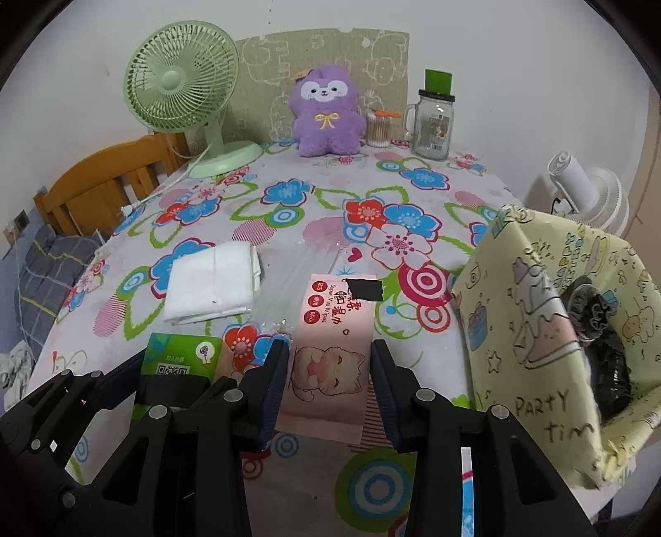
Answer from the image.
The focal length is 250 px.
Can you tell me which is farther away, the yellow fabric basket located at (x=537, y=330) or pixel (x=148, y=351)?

pixel (x=148, y=351)

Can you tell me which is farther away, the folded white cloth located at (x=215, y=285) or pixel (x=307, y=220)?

pixel (x=307, y=220)

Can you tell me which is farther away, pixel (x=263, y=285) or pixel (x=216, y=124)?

pixel (x=216, y=124)

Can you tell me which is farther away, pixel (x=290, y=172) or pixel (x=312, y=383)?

pixel (x=290, y=172)

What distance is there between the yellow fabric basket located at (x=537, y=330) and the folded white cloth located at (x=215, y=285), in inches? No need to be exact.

9

